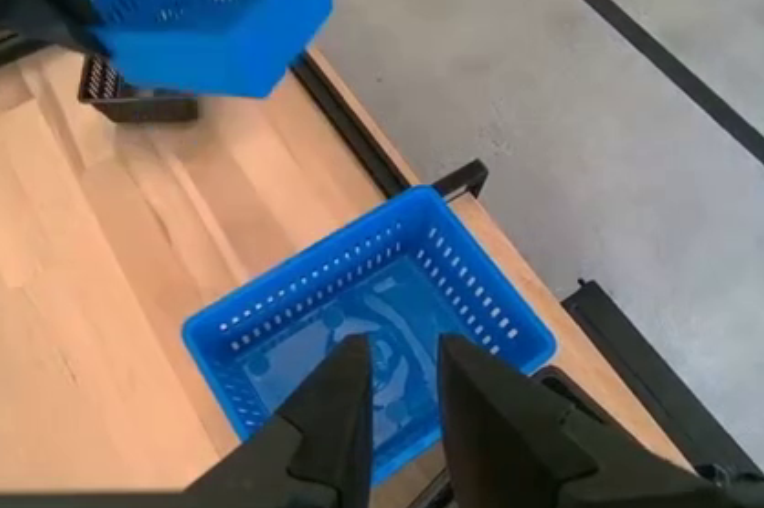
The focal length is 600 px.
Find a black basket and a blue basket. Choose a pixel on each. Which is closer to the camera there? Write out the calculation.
Black basket: pixel (127, 103), depth ≈ 56.3 cm
Blue basket: pixel (211, 0), depth ≈ 43.3 cm
Compare the depths: 43.3 < 56.3
Closer to the camera: blue basket
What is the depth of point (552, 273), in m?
1.391
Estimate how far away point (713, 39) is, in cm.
166.2
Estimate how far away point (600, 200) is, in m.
1.464
